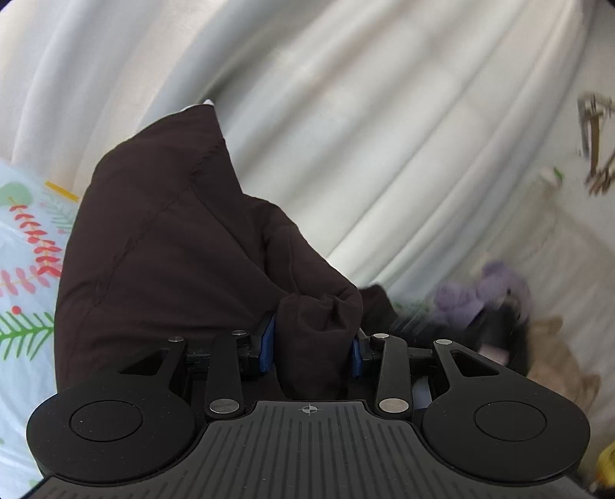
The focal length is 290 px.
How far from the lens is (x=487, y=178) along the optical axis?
2.071ft

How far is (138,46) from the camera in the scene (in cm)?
24.6

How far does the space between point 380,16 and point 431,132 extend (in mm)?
255

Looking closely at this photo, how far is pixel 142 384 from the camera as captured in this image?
6.2 centimetres

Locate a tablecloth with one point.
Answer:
(23,269)

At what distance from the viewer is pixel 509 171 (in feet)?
2.106

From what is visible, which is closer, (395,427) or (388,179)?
(395,427)

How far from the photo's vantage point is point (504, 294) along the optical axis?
22.45 inches

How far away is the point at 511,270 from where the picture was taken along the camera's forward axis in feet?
1.924

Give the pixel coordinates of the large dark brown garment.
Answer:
(173,250)

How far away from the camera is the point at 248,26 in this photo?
27.3 centimetres

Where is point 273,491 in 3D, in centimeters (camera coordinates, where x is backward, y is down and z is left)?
(-3.6, 4.1, 0.6)

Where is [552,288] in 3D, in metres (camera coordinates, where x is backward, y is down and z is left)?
(-0.545, 0.093, -0.649)

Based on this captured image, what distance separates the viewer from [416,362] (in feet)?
0.274

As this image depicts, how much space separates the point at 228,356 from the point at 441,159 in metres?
0.608

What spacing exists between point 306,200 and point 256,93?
0.215m

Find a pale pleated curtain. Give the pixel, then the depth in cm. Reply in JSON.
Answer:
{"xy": [384, 115], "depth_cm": 45.1}

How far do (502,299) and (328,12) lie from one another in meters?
0.694

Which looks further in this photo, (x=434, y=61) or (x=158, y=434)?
(x=434, y=61)

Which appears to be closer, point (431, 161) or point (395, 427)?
point (395, 427)
